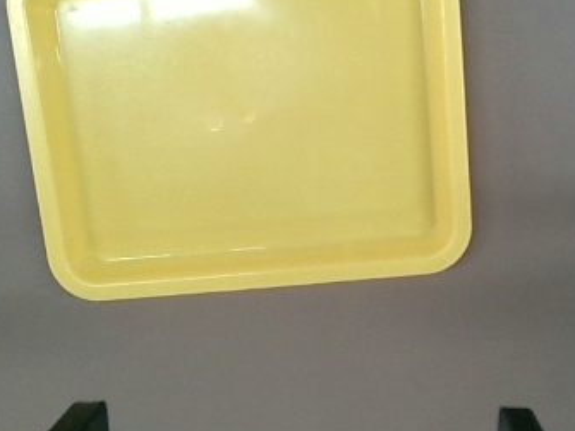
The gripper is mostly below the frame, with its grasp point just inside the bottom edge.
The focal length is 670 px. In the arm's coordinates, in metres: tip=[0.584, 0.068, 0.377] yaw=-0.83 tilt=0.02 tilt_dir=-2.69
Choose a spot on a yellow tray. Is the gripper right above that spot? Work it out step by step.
Yellow tray: pixel (248, 122)
Where the gripper would land: (337, 188)
Gap right in the picture ~ -0.071 m
Gap up in the picture ~ 0.054 m
Picture right, in the arm's axes = (cos(yaw), sin(yaw)) = (cos(-0.83), sin(-0.83)) = (0.675, -0.738)
Picture up, in the arm's axes = (-sin(yaw), cos(yaw)) = (0.738, 0.675)
Move = gap right * picture right + gap up * picture up = -0.071 * (0.675, -0.738) + 0.054 * (0.738, 0.675) = (-0.008, 0.089) m
Target = tip + move = (0.584, 0.068) + (-0.008, 0.089) = (0.576, 0.157) m
Length of the move = sqrt((-0.008)**2 + 0.089**2) = 0.089 m
Lined up (within 0.02 m)? 0.089 >= 0.02, so no
